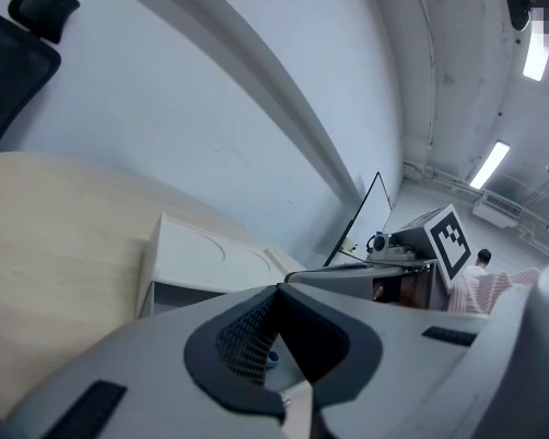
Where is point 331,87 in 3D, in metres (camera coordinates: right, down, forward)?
(0.343, -0.784, 0.774)

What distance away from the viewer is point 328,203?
5.230 ft

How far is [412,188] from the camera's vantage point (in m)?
3.106

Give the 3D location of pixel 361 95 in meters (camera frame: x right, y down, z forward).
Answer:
(0.682, -0.959, 0.982)

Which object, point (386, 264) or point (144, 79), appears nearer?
point (386, 264)

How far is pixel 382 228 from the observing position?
2117mm

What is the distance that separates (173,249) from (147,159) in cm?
59.9

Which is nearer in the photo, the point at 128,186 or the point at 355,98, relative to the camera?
the point at 128,186

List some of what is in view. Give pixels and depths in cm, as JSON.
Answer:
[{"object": "box", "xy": [206, 258], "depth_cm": 22.1}]

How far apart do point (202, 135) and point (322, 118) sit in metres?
0.664

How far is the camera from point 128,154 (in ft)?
1.624

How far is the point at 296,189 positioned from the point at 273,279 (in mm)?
994

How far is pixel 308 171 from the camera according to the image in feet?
3.932

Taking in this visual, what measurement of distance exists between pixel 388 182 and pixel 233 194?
100.65 inches

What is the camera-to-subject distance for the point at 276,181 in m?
1.043

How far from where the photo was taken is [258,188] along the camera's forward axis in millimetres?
980

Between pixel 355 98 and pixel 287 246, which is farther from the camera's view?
pixel 287 246

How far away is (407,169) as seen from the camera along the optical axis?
2861 millimetres
